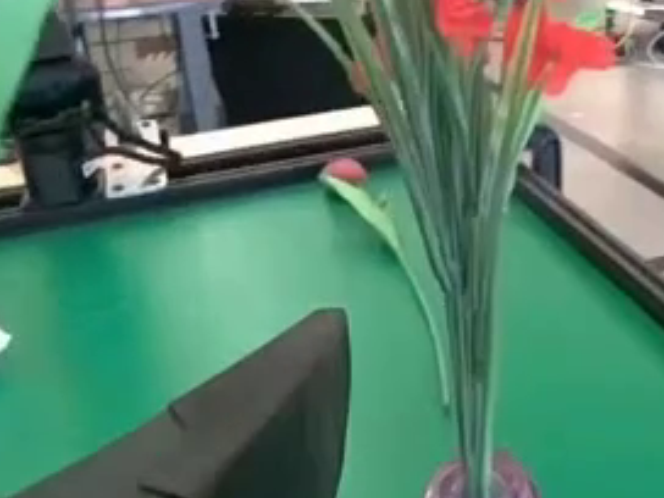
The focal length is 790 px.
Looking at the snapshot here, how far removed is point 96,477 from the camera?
6.8 centimetres

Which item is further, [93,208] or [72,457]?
[93,208]

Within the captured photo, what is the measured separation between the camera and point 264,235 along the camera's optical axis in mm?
662

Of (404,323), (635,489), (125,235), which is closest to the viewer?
(635,489)

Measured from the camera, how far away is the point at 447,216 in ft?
0.647

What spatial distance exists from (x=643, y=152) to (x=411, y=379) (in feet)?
8.509

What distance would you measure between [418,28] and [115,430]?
35.1 cm

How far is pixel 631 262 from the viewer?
0.530 m

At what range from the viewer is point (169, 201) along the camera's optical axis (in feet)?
2.367

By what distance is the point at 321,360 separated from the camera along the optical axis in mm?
90

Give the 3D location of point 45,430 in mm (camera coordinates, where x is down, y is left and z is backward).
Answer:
(102, 158, -476)

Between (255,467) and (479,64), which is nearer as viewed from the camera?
(255,467)

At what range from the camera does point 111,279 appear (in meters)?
0.625

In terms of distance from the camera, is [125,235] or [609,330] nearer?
[609,330]

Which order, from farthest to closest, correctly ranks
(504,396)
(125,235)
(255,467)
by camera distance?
(125,235)
(504,396)
(255,467)

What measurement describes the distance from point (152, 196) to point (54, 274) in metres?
0.113

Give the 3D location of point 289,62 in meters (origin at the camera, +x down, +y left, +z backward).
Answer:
(-0.624, 0.133, -2.669)

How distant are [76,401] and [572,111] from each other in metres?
3.047

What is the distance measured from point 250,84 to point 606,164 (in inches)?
50.41

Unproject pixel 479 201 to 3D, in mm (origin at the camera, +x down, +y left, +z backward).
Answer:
(-12, -37, -194)

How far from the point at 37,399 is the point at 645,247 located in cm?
200.1

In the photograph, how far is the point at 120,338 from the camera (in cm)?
55.1

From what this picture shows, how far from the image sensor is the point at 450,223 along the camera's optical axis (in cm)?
19.7
